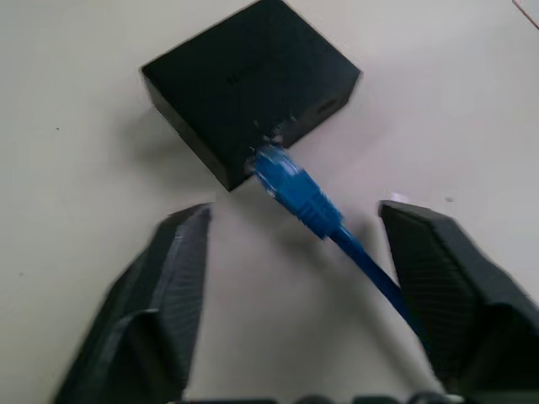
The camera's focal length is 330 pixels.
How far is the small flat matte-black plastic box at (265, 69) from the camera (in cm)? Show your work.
True size: about 5.9 cm
Edge pixels: (179, 135), (317, 31)
Size in pixels = sqrt((317 - 179)^2 + (135 - 31)^2) = 173 px
Depth = focal length * true size / size in pixels = 330 * 5.9 / 173 = 11.3 cm
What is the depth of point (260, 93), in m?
0.105
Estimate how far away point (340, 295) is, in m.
0.100
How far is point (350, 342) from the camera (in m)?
0.096
